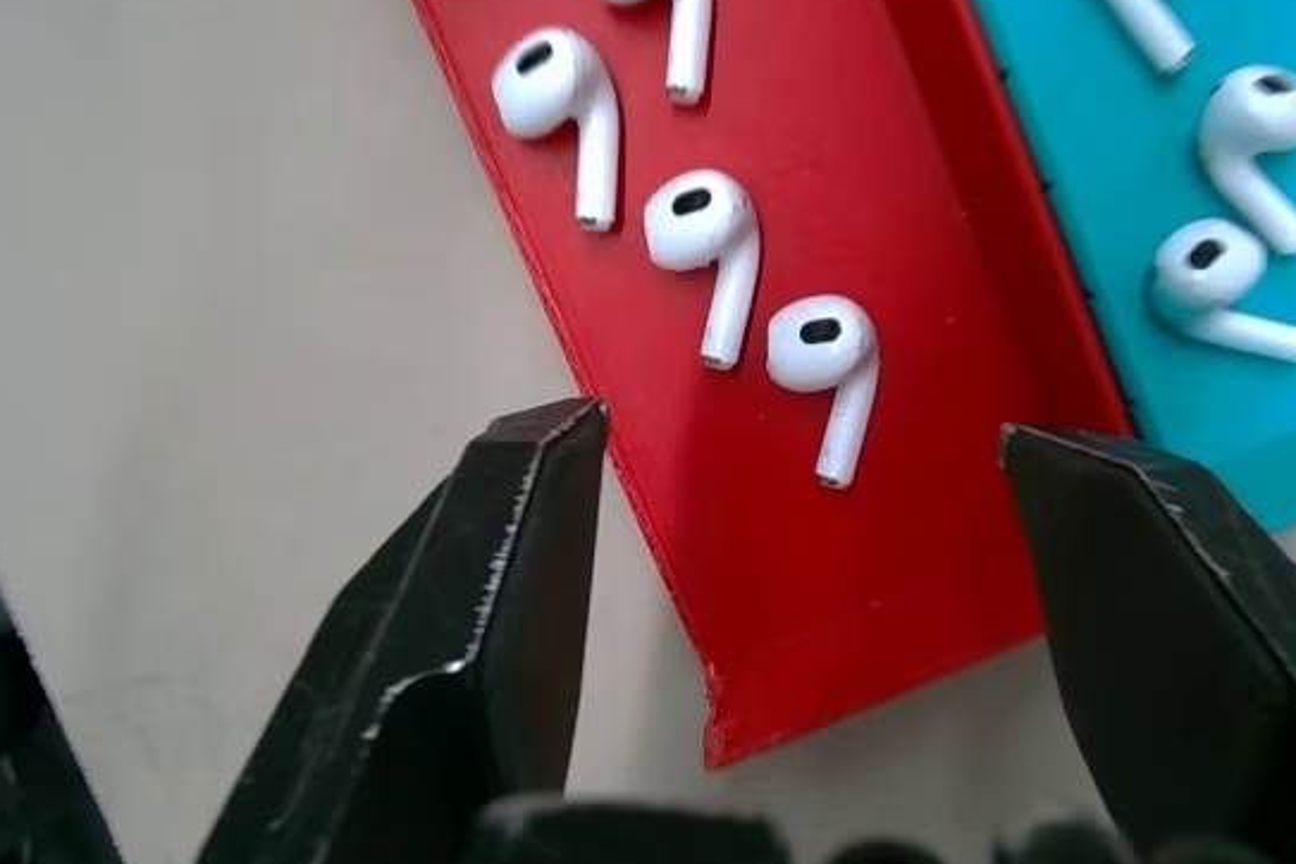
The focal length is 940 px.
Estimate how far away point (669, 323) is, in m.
0.153
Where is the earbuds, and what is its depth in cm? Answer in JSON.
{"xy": [707, 242], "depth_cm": 14.3}
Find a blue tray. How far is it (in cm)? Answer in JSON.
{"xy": [1130, 134], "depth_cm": 15.3}
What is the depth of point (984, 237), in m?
0.150
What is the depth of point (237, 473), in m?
0.149
